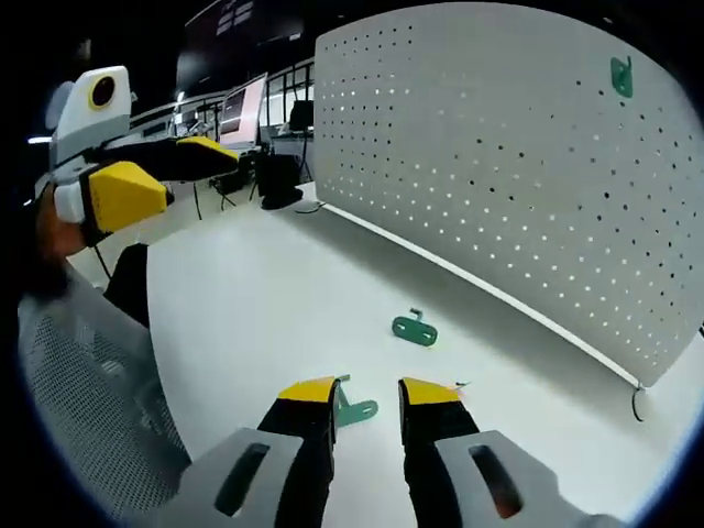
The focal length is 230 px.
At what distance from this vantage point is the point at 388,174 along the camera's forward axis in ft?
1.042

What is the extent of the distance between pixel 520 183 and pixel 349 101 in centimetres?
28.0

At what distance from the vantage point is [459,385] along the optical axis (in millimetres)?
174

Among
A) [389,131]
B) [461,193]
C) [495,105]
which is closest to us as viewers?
[495,105]

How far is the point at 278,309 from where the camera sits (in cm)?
24.2

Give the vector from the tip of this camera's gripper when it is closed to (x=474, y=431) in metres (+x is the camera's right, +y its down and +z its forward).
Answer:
(0.026, -0.001, -0.070)

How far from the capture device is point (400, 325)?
214 millimetres

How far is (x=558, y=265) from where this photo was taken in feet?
0.633

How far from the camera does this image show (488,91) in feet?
0.541

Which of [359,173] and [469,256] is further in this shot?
[359,173]

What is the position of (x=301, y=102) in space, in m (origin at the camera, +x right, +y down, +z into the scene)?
(-0.730, -1.940, 2.121)

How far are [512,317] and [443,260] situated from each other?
130 mm

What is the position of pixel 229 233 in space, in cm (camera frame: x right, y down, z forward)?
(-25.3, -6.8, 37.9)

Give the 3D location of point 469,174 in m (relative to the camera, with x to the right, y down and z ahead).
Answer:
(0.120, -0.110, 0.233)

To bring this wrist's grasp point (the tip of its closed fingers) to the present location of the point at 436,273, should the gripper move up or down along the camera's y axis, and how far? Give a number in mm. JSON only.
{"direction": "up", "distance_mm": 51}

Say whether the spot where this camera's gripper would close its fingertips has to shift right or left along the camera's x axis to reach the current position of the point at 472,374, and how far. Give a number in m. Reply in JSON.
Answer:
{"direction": "right", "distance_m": 0.088}

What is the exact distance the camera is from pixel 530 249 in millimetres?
214

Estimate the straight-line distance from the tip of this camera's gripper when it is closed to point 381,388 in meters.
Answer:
0.065

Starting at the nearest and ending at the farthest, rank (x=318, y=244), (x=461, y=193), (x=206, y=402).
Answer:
(x=206, y=402) → (x=461, y=193) → (x=318, y=244)

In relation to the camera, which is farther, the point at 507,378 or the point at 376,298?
the point at 376,298

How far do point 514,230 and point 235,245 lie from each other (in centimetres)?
40.4

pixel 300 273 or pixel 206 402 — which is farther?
pixel 300 273

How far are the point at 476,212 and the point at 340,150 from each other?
253 mm

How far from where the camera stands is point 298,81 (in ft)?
12.271

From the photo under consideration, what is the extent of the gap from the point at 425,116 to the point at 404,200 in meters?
0.126

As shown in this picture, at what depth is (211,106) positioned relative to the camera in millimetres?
3222

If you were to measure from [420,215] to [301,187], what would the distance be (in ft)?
1.317
